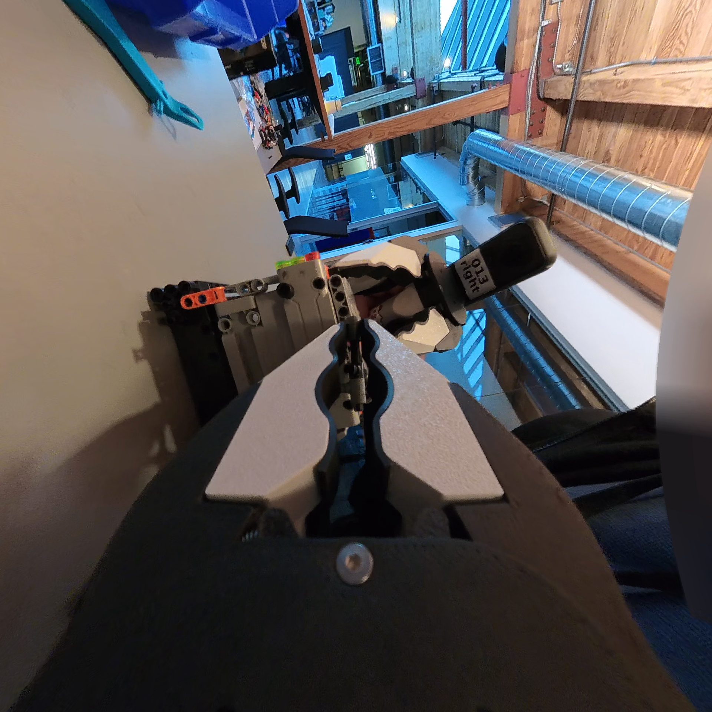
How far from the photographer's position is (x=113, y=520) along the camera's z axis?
0.119m

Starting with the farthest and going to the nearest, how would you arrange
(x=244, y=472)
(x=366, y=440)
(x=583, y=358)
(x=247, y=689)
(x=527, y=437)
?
(x=583, y=358), (x=527, y=437), (x=366, y=440), (x=244, y=472), (x=247, y=689)

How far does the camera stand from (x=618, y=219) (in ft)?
5.812

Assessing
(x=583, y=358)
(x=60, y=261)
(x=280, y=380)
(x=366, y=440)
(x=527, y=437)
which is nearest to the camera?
(x=280, y=380)

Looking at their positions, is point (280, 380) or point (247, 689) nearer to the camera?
point (247, 689)

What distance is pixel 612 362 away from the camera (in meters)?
2.017

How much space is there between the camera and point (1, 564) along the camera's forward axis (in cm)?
8.6

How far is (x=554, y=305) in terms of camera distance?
2.536 metres

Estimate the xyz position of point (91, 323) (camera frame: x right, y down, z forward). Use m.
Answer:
(-0.112, -0.014, 0.127)

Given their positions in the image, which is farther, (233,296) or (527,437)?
(527,437)

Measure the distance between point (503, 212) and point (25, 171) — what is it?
15.109ft

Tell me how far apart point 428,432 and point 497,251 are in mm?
233

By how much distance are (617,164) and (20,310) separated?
156.12 inches

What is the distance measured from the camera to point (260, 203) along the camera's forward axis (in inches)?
14.89

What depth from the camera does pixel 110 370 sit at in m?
0.131

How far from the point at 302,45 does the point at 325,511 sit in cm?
268.4

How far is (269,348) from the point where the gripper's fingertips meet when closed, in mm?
47

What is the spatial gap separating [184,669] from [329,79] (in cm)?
264.9

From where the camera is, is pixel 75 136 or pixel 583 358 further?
pixel 583 358

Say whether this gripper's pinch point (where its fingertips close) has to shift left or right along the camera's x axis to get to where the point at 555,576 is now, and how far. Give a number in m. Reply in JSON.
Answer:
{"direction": "right", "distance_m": 0.034}

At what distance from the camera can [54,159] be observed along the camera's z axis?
0.125 m

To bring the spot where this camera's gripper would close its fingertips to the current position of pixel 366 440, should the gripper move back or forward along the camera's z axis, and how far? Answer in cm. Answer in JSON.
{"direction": "forward", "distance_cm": 5.8}

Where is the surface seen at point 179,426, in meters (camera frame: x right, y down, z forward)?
(-0.097, 0.039, 0.164)

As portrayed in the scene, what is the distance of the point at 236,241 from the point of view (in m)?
0.284

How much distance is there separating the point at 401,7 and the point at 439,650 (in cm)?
749.6

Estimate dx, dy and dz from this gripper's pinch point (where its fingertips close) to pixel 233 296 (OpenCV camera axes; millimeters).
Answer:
(-64, -16, 3)

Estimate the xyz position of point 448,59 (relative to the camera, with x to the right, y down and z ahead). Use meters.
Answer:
(1.518, -4.889, 4.920)
